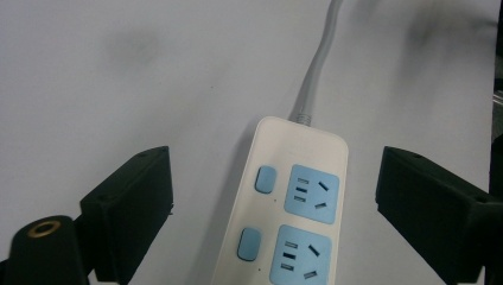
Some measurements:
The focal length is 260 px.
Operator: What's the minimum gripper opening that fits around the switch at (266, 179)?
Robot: ~1.3 cm.
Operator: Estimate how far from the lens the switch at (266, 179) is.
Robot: ~17.3 cm.
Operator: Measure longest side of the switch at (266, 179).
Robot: ~1.9 cm.
